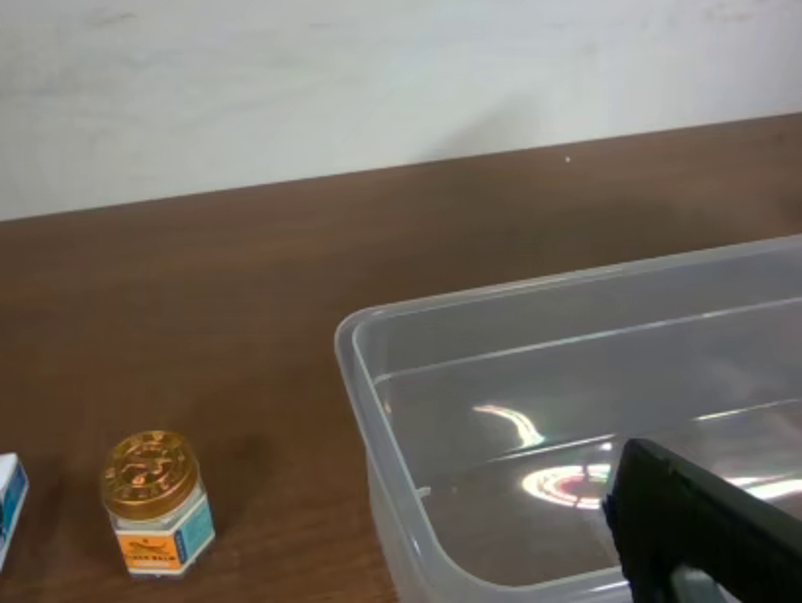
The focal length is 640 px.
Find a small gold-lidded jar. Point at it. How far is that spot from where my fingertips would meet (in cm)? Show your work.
Where the fingertips would meet: pixel (305, 477), depth ≈ 9.5 cm
Small gold-lidded jar: pixel (155, 498), depth ≈ 24.6 cm
Ahead = object depth - fingertip depth = 24.6 - 9.5 = 15.1 cm
Right of the fingertips ≈ -6.0 cm
Down from the fingertips ≈ 6.2 cm
Total distance = √(ahead² + right² + down²) = √(15.1² + (-6.0)² + 6.2²) = 17.4 cm
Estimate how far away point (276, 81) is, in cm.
58.7
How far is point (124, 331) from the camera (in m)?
0.429
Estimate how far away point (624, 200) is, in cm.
54.9
